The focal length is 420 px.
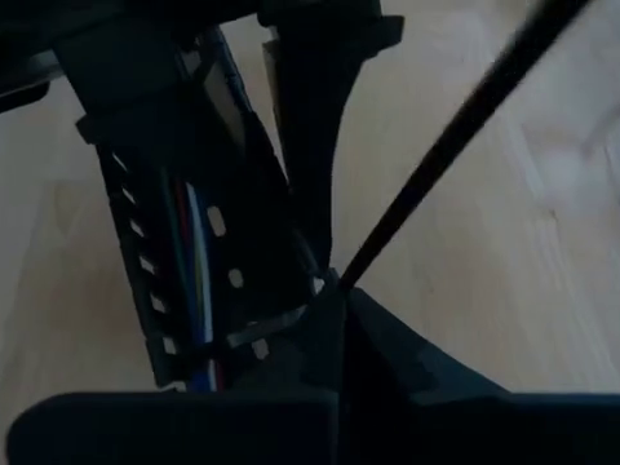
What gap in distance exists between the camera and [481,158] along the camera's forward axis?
0.24m

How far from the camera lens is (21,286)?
0.564 feet

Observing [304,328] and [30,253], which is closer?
[304,328]

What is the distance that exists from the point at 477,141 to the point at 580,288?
0.10 m

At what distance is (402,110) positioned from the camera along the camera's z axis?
0.25 meters

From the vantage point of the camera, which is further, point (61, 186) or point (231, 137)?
point (61, 186)

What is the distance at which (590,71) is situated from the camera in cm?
28.9

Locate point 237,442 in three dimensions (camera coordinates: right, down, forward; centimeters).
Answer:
(-0.6, 1.8, 3.5)

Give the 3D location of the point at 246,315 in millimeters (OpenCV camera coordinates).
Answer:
(-19, 25, 126)

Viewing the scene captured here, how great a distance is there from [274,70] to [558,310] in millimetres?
178

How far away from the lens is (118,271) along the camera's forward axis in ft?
0.59

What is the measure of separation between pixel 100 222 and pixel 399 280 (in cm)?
14.1

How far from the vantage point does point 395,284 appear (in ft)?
0.64

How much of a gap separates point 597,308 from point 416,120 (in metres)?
0.14

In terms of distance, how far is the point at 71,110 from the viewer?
218 millimetres

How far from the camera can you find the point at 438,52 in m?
0.28

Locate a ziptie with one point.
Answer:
[452,136]

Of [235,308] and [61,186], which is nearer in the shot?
[235,308]
